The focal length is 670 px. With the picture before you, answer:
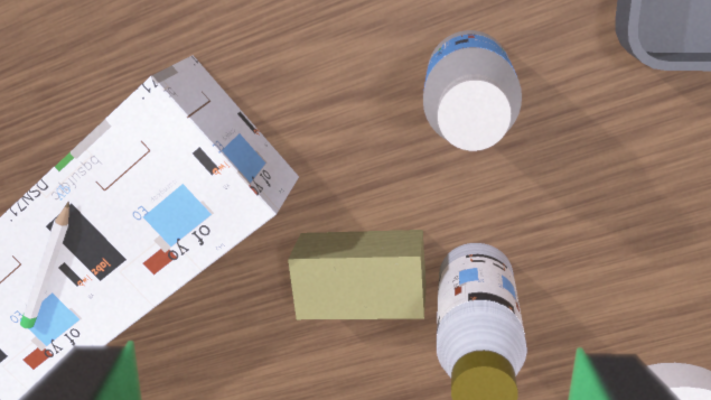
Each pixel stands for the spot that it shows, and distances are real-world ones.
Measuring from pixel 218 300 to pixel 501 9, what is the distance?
25.1 cm

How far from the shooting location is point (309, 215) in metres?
0.410

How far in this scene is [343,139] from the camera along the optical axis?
1.276 ft

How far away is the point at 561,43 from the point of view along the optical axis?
0.354 metres

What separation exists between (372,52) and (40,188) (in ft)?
0.631

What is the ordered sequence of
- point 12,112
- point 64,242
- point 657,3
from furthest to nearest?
1. point 12,112
2. point 64,242
3. point 657,3

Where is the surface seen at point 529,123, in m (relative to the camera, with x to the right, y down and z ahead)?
(0.096, -0.042, 0.372)

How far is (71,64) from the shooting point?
39.3 centimetres

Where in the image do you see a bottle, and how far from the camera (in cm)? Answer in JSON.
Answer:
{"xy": [471, 91], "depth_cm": 27.6}

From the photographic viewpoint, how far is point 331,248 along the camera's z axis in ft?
1.282

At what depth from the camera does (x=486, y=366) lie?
301 millimetres

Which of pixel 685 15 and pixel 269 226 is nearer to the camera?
pixel 685 15

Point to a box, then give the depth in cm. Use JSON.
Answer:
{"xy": [132, 219], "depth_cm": 35.9}

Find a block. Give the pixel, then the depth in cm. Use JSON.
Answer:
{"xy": [358, 275], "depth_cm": 38.0}

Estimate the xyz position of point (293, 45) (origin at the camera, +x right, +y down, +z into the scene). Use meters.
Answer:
(-0.034, -0.085, 0.372)

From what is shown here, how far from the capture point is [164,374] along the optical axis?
470 millimetres

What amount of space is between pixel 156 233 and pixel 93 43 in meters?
0.119

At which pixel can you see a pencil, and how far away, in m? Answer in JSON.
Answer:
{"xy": [45, 268], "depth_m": 0.370}

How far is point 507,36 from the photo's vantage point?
1.167 feet

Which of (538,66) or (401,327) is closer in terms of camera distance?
(538,66)

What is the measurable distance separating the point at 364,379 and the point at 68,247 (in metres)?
0.204
